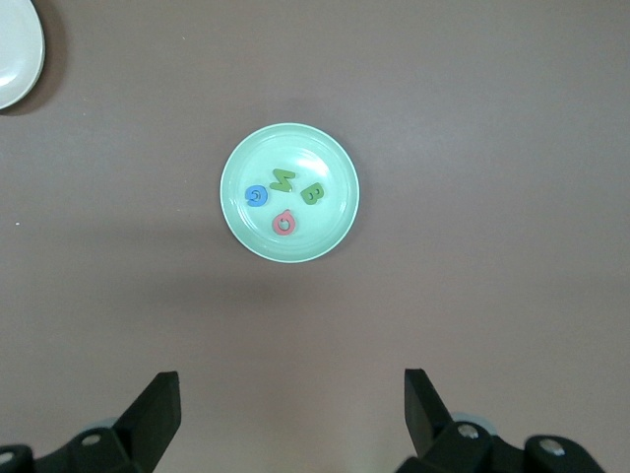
The side-to-side move that centers the gripper on the pale green plate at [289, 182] is 0.025 meters to the left.
The fingertips would come level with the pale green plate after a forward move of 0.412 meters.
In the wrist view, the vertical jog that puts the tool tip in line with the pale green plate is 0.094 meters up.
